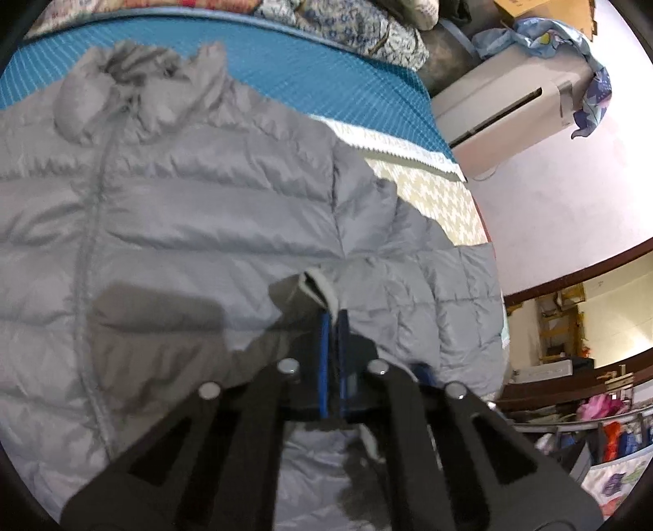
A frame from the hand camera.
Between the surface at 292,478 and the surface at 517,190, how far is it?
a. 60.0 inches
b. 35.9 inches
a
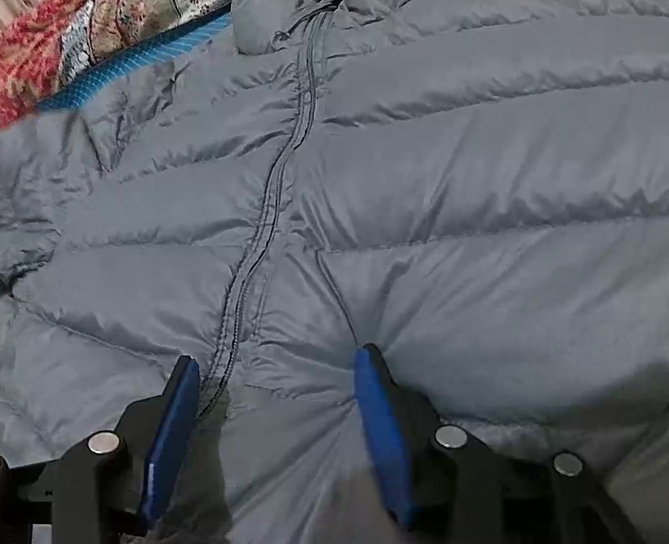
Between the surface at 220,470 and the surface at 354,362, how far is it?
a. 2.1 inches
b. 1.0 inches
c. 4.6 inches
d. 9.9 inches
a
